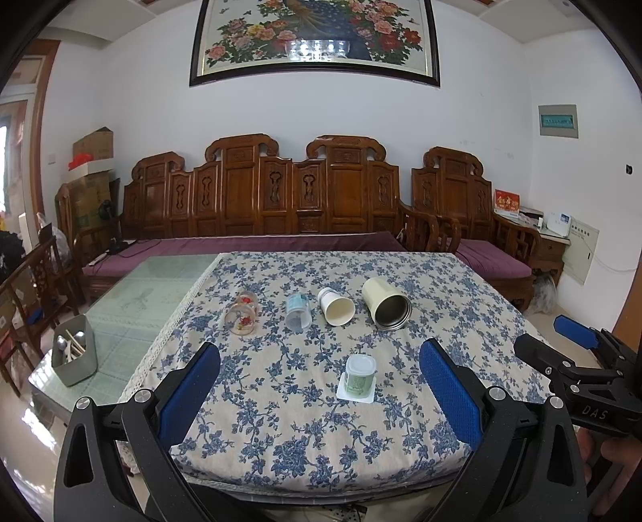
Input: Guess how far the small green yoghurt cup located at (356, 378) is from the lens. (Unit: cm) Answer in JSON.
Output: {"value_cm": 34.7}
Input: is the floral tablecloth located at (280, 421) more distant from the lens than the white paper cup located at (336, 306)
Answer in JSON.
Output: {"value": false}
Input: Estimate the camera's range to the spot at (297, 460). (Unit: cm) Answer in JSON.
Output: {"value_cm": 26.4}
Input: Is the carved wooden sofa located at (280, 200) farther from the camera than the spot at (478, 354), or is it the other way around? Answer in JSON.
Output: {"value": "carved wooden sofa located at (280, 200)"}
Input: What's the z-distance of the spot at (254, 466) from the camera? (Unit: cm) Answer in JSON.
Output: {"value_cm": 24.9}
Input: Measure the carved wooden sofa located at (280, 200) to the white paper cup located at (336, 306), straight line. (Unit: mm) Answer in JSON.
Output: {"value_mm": 1167}
